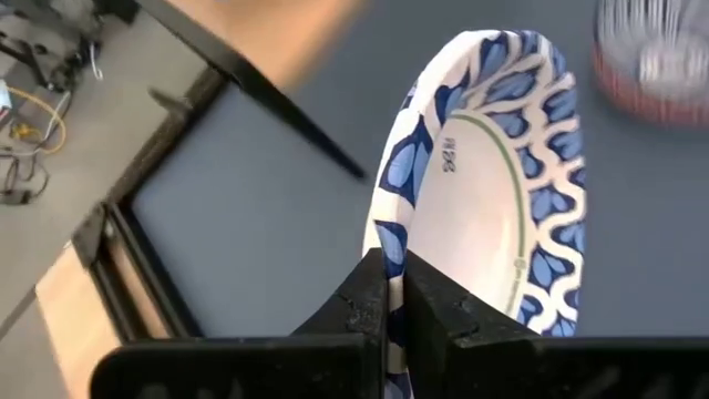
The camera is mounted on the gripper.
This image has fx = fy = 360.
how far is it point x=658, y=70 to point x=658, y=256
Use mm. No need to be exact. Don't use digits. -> one hundred twenty-eight millimetres
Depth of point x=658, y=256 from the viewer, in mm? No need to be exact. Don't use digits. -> two hundred forty-eight millimetres
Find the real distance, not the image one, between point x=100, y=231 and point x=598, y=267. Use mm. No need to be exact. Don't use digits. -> five hundred three millimetres
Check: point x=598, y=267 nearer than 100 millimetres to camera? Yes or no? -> no
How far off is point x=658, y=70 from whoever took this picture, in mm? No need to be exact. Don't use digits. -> two hundred forty-one millimetres
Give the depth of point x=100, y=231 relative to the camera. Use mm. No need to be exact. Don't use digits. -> four hundred sixteen millimetres
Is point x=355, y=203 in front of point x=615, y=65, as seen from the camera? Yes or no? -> no
